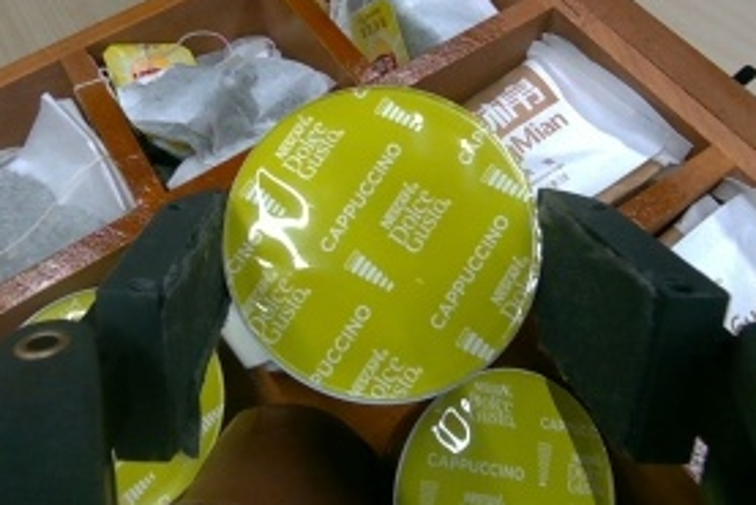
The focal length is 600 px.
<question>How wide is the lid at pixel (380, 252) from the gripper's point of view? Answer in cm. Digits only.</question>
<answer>4.6</answer>
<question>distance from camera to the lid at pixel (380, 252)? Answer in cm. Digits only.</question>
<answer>8.5</answer>
